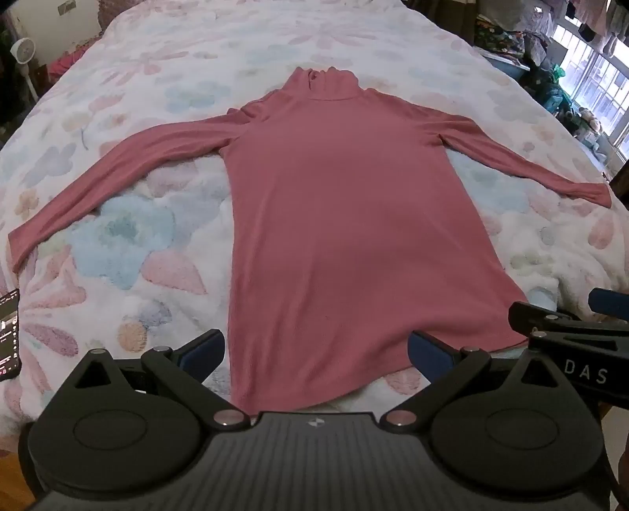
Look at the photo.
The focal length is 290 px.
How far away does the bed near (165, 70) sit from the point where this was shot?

23.8 in

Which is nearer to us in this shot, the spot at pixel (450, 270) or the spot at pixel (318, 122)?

The spot at pixel (450, 270)

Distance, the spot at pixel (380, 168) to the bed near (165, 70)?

26.4 in

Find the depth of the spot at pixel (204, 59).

24.8 in

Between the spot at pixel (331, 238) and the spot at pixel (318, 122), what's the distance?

9.4 in

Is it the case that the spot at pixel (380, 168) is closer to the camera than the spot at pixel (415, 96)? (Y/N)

Y

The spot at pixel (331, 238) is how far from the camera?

12.6 in

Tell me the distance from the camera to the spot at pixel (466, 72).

26.0 in

